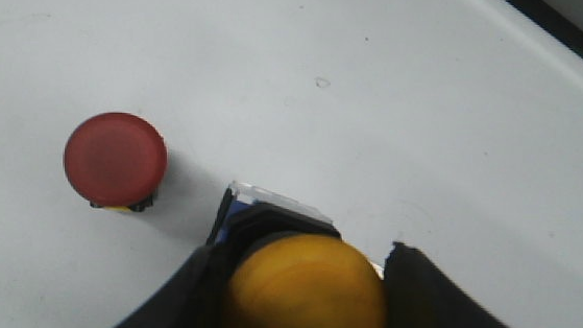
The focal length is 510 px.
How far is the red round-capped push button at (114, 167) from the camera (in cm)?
20.2
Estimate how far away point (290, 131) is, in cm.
30.0
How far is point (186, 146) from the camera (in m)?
0.285
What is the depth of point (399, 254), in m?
0.120
